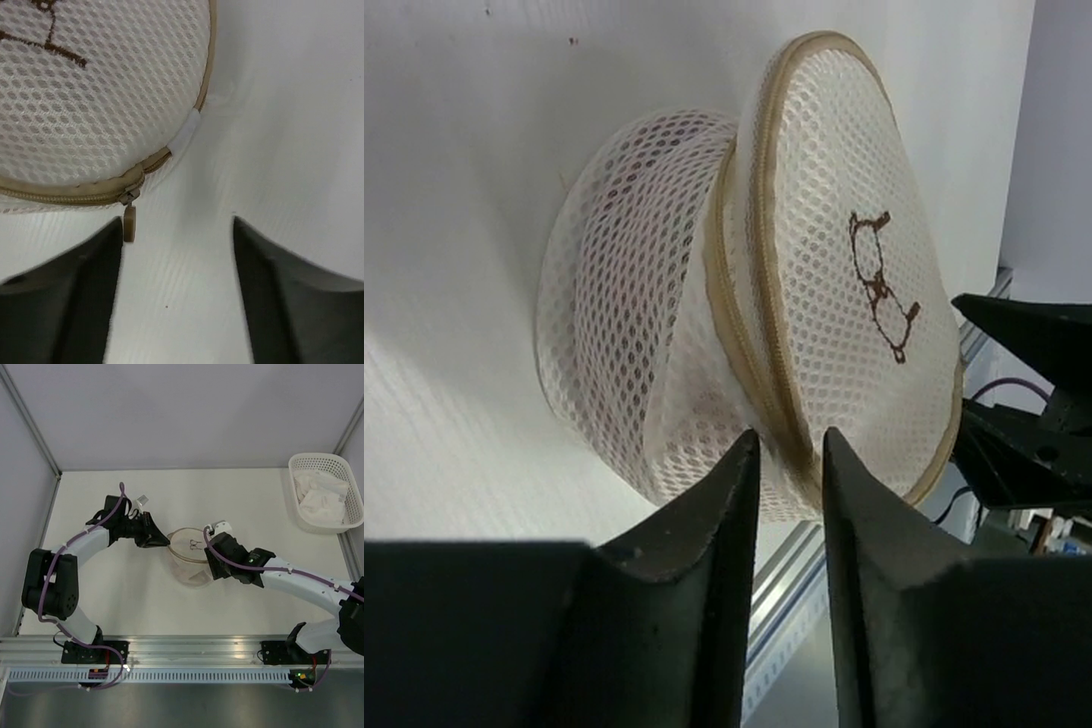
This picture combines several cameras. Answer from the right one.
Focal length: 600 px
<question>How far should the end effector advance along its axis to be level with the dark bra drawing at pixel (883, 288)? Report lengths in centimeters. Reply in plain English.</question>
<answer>Depth-wise, along the approach, the dark bra drawing at pixel (883, 288) lies in front of the fingers by 7.1 centimeters.</answer>
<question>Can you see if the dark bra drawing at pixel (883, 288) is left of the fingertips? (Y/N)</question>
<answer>N</answer>
